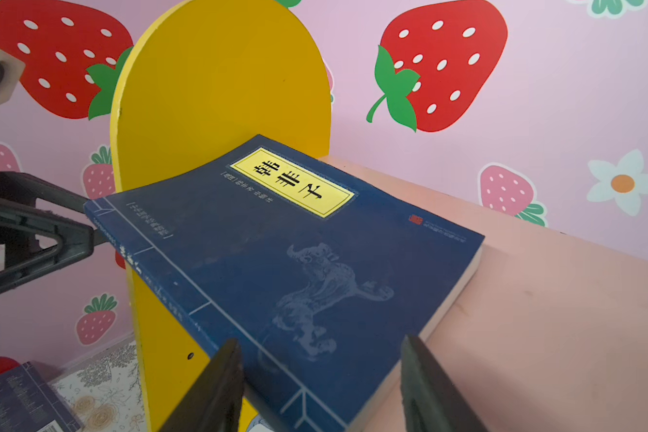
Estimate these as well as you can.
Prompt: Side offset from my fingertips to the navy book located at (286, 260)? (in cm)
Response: 1.4 left

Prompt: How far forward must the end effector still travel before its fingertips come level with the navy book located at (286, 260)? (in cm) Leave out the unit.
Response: 5.4

